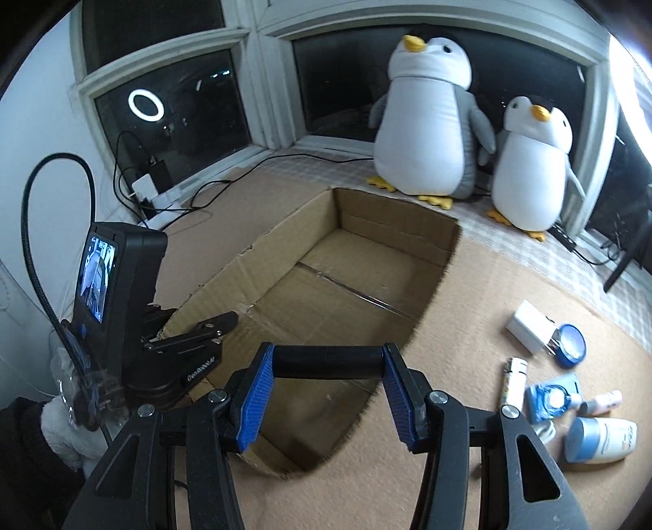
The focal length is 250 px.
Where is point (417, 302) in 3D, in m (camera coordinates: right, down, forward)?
(0.089, 0.019, 0.237)

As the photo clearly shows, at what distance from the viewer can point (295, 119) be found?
568mm

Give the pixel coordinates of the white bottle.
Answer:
[603,442]

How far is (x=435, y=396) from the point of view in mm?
75

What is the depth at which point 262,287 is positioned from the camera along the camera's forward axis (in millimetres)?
269

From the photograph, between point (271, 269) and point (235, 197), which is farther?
point (235, 197)

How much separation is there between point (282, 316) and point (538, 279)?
318 mm

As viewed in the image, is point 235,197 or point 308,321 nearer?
point 308,321

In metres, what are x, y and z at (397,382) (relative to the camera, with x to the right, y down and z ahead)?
(0.026, 0.037, 0.087)

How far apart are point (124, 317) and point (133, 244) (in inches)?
1.46

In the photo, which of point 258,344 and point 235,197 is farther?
point 235,197

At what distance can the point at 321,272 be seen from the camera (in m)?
0.282

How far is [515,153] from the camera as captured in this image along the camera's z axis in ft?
0.790

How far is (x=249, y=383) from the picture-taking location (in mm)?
84

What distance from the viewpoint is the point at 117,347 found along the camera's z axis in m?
0.093

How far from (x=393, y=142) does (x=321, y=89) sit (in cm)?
32.5

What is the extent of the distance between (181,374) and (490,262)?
0.337 metres

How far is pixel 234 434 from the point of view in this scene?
6.2 cm
